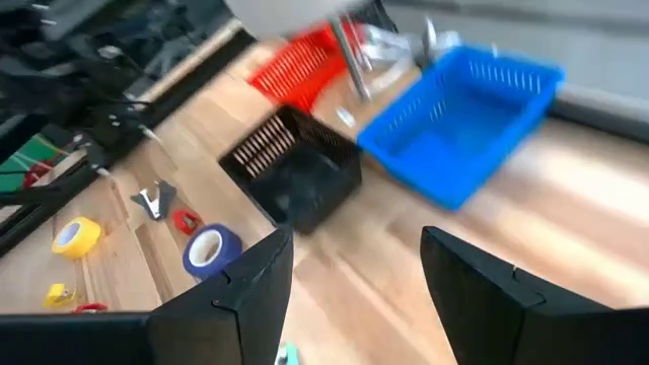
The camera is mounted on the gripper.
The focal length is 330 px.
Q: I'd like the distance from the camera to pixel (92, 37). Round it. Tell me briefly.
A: Pixel (92, 37) sits 17 in from the camera.
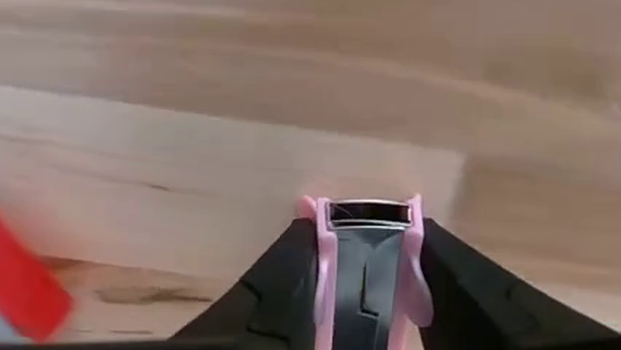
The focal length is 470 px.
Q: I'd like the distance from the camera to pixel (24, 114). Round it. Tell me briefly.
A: Pixel (24, 114) sits 4 in from the camera.
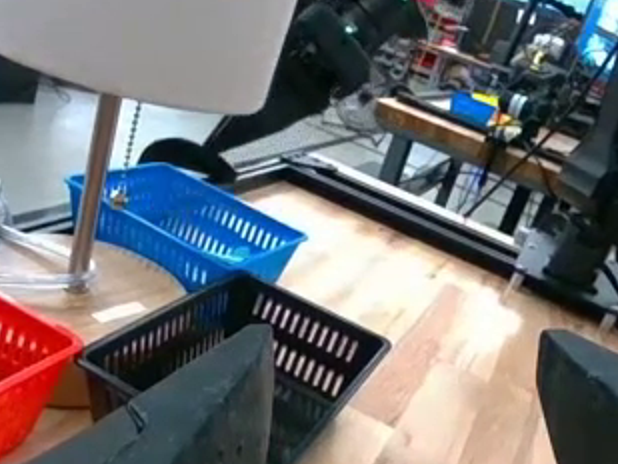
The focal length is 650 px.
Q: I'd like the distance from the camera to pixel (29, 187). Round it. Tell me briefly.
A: Pixel (29, 187) sits 108 in from the camera.
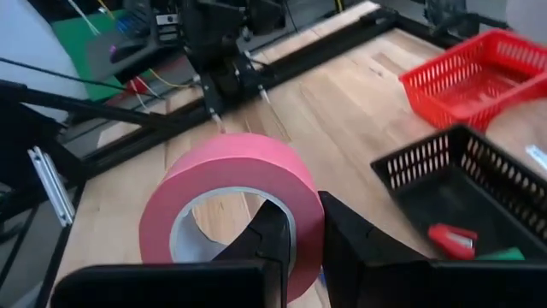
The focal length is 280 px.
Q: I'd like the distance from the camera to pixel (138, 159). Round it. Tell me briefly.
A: Pixel (138, 159) sits 22 in from the camera.
